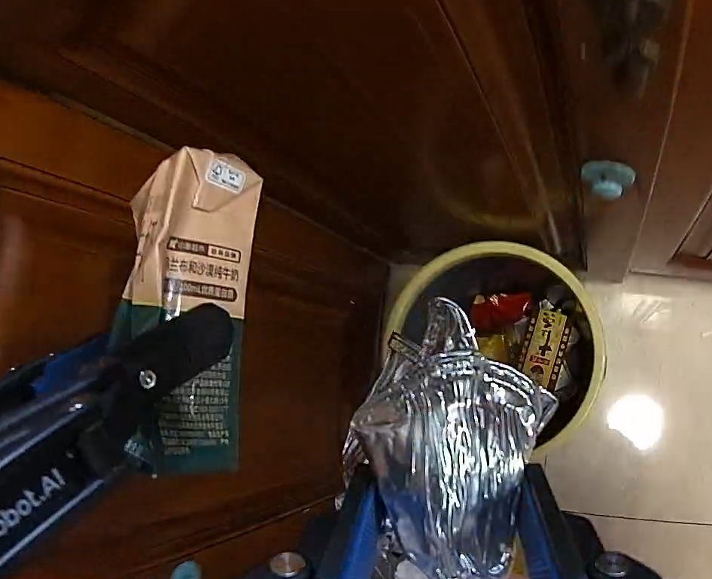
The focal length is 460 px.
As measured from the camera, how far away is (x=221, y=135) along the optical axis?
0.332 m

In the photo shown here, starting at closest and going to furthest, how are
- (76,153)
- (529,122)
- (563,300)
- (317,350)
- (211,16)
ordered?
(211,16) → (529,122) → (76,153) → (563,300) → (317,350)

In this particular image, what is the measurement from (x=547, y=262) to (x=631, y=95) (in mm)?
292

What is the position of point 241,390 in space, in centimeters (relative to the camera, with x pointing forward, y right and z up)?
(45.8, -12.0, -9.9)

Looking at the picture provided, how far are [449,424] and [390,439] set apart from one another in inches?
0.62

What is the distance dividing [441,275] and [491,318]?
5.38 inches

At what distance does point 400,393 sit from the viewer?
119mm

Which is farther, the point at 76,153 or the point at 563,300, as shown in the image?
the point at 563,300

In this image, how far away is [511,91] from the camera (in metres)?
0.216

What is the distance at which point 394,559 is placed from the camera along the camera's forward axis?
110 millimetres

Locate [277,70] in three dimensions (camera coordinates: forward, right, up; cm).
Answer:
(23.6, -4.8, 12.2)

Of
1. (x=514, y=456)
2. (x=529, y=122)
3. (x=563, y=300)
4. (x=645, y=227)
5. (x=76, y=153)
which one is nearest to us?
(x=514, y=456)

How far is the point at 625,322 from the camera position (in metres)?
0.592

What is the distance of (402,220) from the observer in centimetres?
51.3

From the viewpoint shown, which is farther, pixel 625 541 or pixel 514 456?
pixel 625 541

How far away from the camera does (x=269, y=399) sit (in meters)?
0.497

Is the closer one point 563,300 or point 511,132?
point 511,132

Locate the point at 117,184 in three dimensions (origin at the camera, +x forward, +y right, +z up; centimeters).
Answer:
(31.6, -18.6, 8.4)

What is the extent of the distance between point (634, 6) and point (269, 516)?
1.800 ft

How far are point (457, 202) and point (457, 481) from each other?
347 millimetres

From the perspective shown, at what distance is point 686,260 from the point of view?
0.452 meters

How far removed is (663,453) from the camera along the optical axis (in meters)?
0.530

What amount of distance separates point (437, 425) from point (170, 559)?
0.370 m
